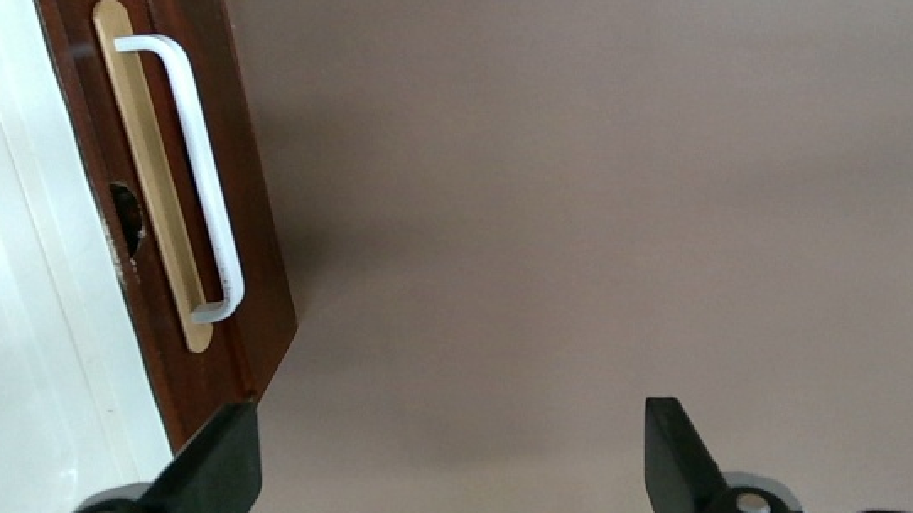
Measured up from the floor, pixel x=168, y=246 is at 15.6 cm.
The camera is 50.2 cm above the floor.
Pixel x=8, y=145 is 24.0 cm above the floor.
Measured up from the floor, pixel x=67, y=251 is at 22.9 cm.
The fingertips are 36.1 cm off the floor.
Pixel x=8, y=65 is 22.6 cm above the floor.
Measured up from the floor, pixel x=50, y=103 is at 20.9 cm.
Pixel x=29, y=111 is 22.3 cm above the floor.
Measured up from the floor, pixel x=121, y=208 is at 18.3 cm.
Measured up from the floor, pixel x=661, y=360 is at 0.0 cm.
